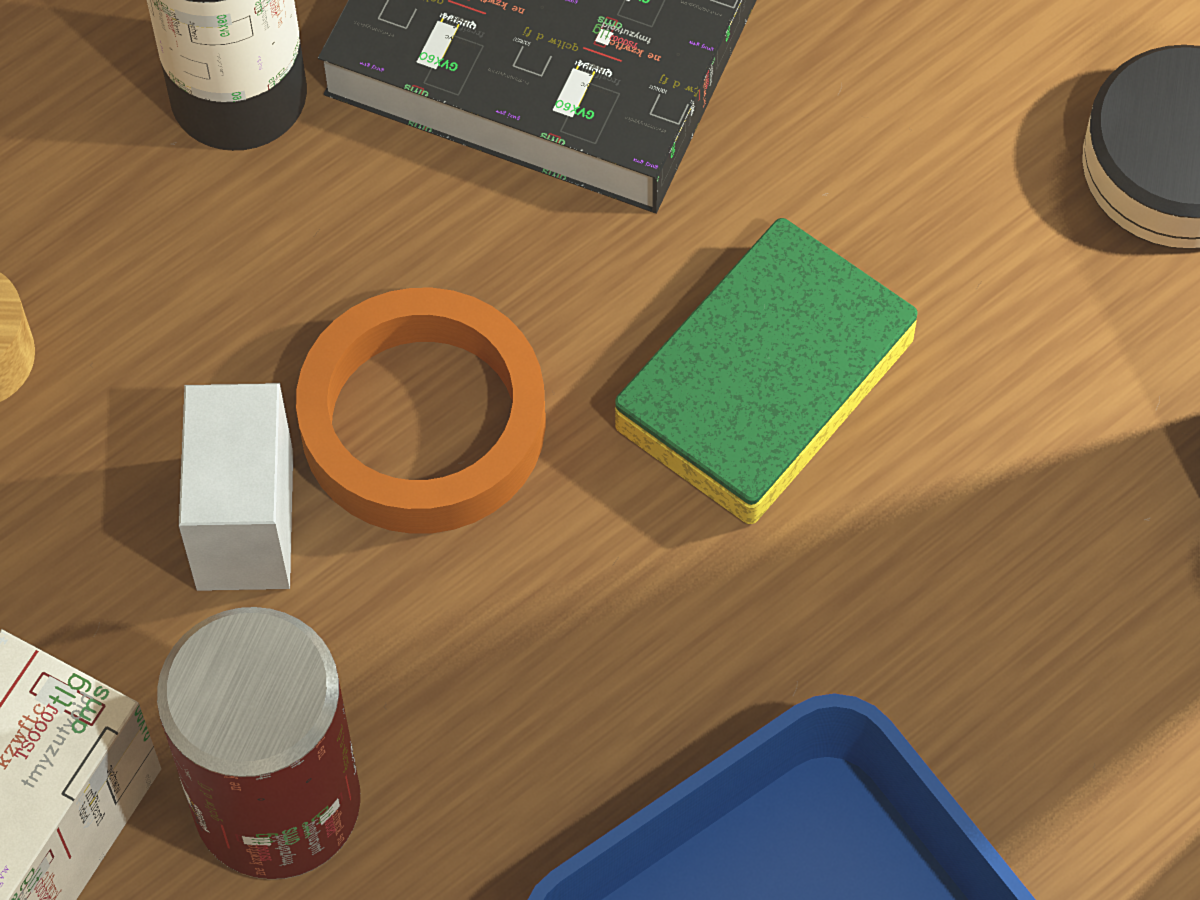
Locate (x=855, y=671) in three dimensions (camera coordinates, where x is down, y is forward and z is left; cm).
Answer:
(8.9, 137.3, -10.2)

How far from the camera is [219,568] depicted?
1371 mm

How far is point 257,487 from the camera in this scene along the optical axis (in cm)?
133.9

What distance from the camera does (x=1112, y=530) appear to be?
1.400 m

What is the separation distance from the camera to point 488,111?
145.4cm

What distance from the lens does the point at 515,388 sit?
1.403 m

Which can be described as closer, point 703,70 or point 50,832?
point 50,832

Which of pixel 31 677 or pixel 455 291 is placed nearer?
pixel 31 677

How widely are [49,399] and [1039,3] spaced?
46.6 cm

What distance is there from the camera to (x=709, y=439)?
1390 millimetres

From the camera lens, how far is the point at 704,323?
55.66 inches

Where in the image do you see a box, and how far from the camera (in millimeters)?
[236,486], 1340 millimeters

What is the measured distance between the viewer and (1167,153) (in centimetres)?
143.7

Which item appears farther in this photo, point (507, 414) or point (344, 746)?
point (507, 414)

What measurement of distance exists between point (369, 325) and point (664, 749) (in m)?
0.216

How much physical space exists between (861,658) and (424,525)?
0.607 feet

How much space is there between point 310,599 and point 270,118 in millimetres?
219

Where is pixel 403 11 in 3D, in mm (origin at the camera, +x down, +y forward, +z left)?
(-189, 1477, 85)
